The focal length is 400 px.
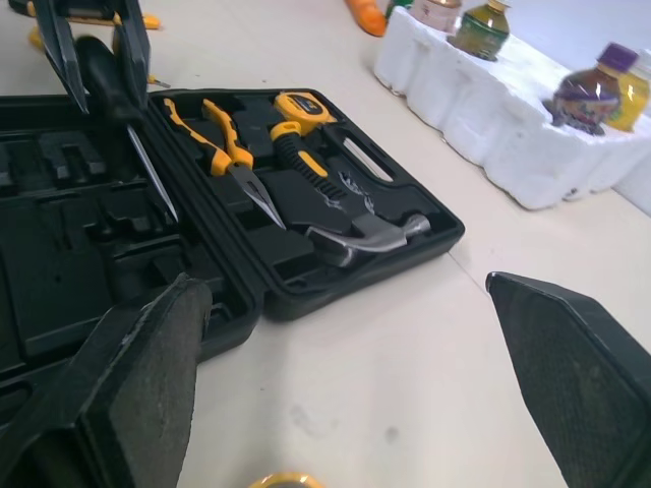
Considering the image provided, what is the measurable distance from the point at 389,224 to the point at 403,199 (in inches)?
1.67

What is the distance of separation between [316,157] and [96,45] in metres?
0.17

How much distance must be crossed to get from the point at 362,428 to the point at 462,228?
0.591ft

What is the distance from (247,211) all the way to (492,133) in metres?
0.32

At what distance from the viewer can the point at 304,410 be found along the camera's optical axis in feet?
0.69

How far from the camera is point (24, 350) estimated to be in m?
0.17

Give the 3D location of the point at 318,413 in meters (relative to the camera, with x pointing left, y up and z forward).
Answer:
(0.004, -0.089, 0.211)

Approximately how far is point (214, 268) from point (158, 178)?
8.0 centimetres

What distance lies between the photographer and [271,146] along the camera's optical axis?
332 millimetres

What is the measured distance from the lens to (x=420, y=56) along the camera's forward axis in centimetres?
51.2

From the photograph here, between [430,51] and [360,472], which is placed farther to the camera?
[430,51]

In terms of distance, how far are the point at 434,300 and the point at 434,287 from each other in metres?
0.01

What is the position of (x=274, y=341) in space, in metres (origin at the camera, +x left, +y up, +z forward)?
(0.030, -0.056, 0.234)

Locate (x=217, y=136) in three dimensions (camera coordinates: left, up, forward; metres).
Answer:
(0.087, 0.087, 0.320)

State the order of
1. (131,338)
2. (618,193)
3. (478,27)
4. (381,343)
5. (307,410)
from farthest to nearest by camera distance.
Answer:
(618,193)
(478,27)
(381,343)
(307,410)
(131,338)

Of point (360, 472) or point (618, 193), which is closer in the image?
point (360, 472)

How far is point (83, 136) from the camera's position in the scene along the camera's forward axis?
0.28 metres

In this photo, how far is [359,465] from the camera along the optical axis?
198mm

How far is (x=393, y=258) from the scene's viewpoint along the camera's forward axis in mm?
273

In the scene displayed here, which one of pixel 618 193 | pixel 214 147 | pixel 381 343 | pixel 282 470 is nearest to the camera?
pixel 282 470

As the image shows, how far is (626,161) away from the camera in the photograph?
17.89 inches

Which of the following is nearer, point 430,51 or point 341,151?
point 341,151

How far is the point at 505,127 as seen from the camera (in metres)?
0.44
